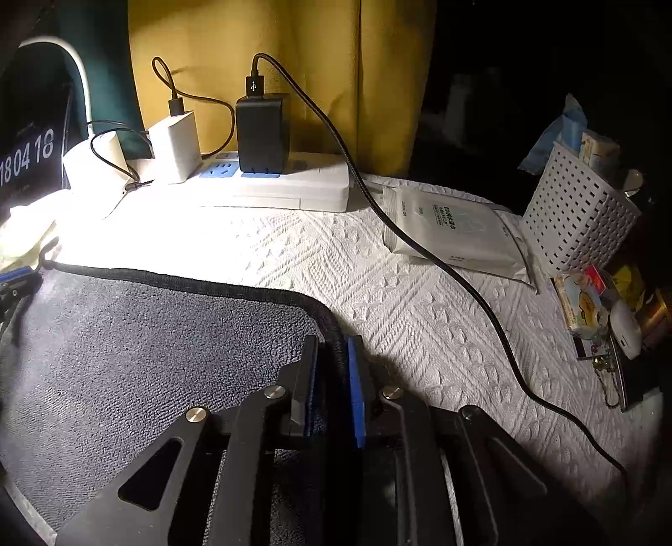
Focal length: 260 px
How far from the camera would you say the spot at pixel (x=386, y=318) is?

around 15.3 cm

If I'm looking through this camera, how far away is the flat white packet? Answer "not visible" if you can't see it.

around 18.8 cm

